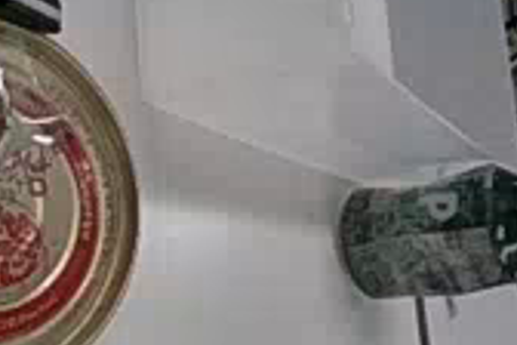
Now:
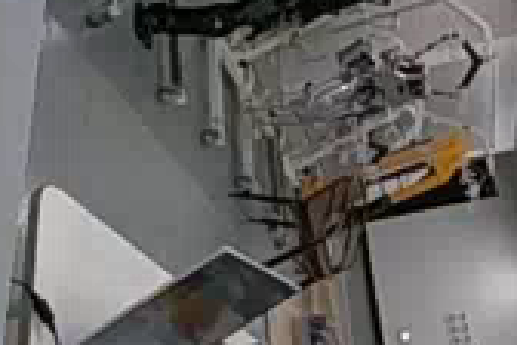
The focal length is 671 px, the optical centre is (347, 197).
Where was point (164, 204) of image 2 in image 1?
out of view
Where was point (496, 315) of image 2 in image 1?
out of view
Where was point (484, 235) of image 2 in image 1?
out of view
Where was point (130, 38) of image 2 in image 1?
out of view
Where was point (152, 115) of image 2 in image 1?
out of view
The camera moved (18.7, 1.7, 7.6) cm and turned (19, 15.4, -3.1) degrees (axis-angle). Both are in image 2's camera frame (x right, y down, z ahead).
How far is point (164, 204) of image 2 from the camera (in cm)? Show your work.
Same point in image 1: out of view, so can't triangulate
Depth by eye ≈ 302.7 cm
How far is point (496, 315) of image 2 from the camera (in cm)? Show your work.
Same point in image 1: out of view, so can't triangulate
Depth by eye ≈ 674.5 cm
